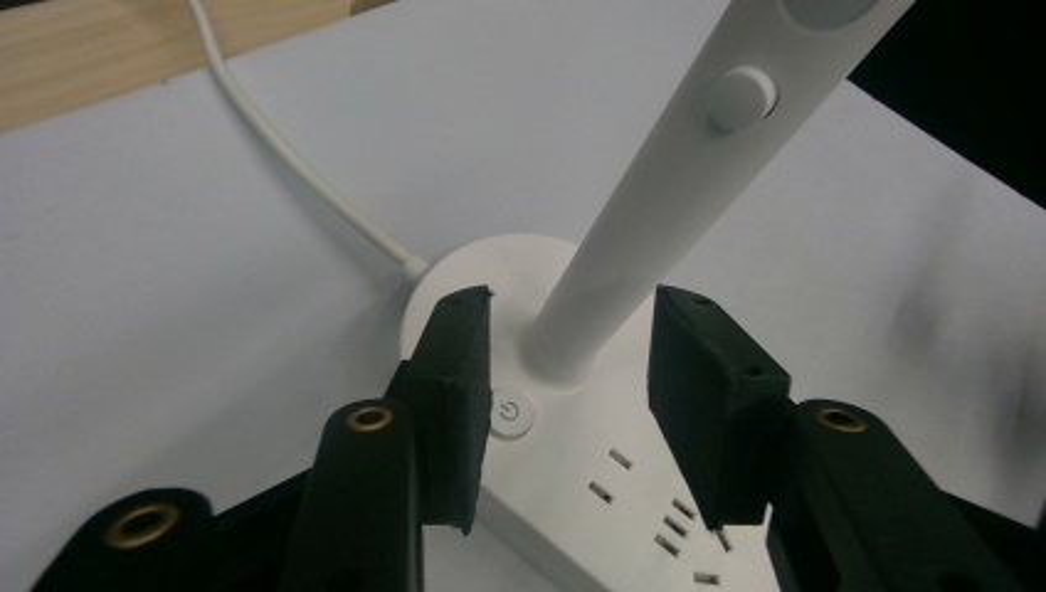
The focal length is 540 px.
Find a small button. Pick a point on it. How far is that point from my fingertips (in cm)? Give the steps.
Where the fingertips would meet: pixel (568, 331), depth ≈ 11.4 cm
Small button: pixel (514, 410), depth ≈ 16.3 cm
Forward = object depth - fingertip depth = 16.3 - 11.4 = 4.9 cm
Right of the fingertips ≈ -1.2 cm
Down from the fingertips ≈ 2.7 cm
Straight-line distance = sqrt(forward^2 + right^2 + down^2) = sqrt(4.9^2 + (-1.2)^2 + 2.7^2) = 5.7 cm
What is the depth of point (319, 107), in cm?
25.0
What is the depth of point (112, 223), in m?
0.193
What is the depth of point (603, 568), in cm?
14.9
